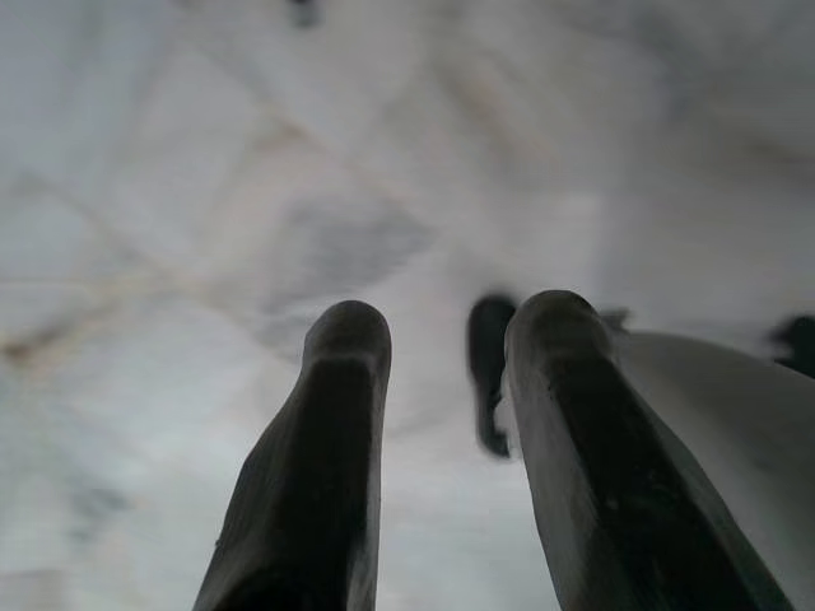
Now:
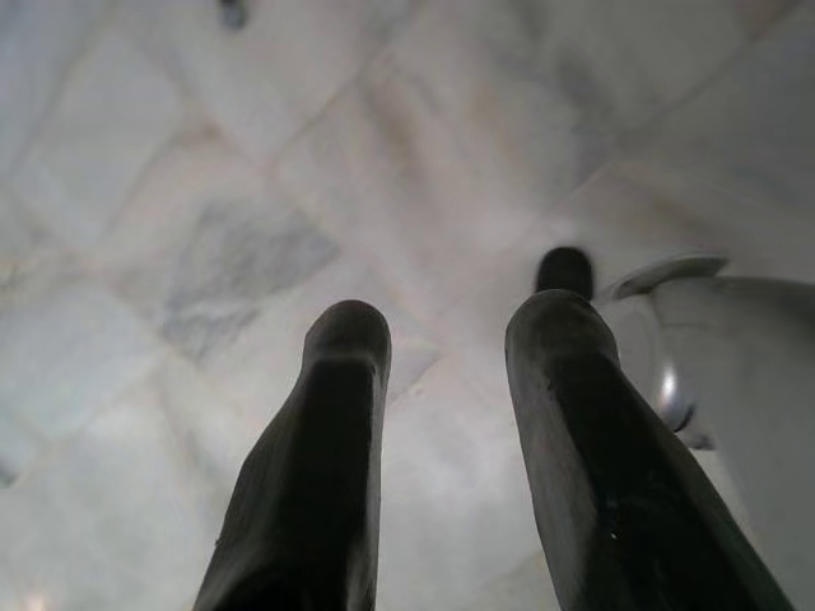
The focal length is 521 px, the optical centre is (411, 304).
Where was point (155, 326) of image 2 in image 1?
[253, 332]
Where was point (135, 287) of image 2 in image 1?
[228, 296]
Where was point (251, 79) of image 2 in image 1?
[325, 75]
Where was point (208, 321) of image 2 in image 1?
[305, 321]
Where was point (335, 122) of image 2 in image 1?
[414, 106]
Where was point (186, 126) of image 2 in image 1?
[264, 130]
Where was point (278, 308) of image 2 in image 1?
[375, 299]
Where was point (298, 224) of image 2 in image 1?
[387, 212]
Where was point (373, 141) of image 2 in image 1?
[454, 120]
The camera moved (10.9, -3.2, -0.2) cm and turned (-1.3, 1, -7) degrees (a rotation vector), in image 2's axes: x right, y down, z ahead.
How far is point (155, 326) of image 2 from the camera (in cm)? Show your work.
In image 1: (253, 332)
Lens distortion: small
Corrected for the turn = (253, 332) rotated by (1.3, -1, 7) degrees = (242, 300)
Disparity in x = 242 − 155 = 87 px
Pixels from centre = 242 − 411 = -169 px
Depth = (focal length × move right − pixels from centre × move ahead) / disparity = (521 × 10.9 − (-169) × (-0.2)) / 87 = (5678.9 − 33.8) / 87 = 5645.1 / 87 = 64.9 cm
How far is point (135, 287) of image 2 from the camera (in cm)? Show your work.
In image 1: (228, 296)
Lens distortion: small
Corrected for the turn = (228, 296) rotated by (1.3, -1, 7) degrees = (221, 261)
Disparity in x = 221 − 135 = 86 px
Pixels from centre = 221 − 411 = -190 px
Depth = (focal length × move right − pixels from centre × move ahead) / disparity = (521 × 10.9 − (-190) × (-0.2)) / 86 = (5678.9 − 38) / 86 = 5640.9 / 86 = 65.6 cm
